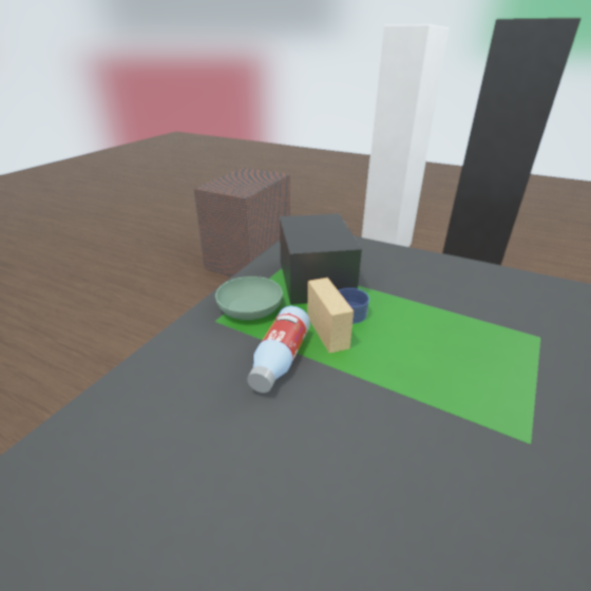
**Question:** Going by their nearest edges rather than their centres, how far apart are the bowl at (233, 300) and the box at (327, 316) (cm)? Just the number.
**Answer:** 4

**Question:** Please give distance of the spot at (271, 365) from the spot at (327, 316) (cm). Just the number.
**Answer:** 10

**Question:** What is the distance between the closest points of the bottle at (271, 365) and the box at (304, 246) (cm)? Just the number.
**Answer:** 7

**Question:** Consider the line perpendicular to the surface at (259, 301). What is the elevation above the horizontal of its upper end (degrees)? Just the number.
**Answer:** 88

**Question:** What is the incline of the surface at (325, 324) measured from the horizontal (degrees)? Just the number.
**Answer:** 90

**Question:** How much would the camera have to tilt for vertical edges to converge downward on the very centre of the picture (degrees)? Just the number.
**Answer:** 57

